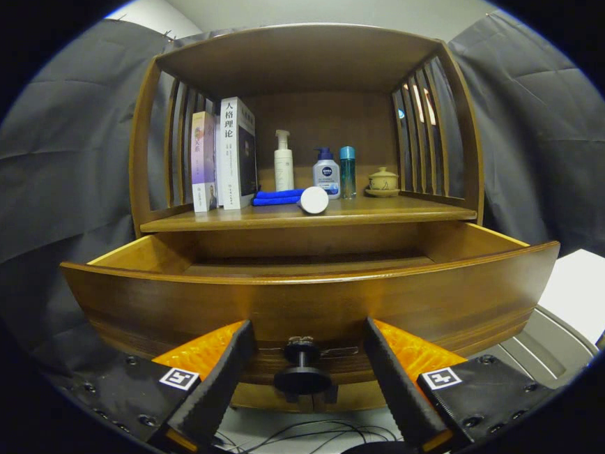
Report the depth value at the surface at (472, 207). 281 mm.
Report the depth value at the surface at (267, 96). 568 mm.
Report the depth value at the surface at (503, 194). 679 mm.
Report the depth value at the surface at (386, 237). 454 mm.
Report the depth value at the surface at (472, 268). 128 mm.
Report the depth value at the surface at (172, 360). 80 mm.
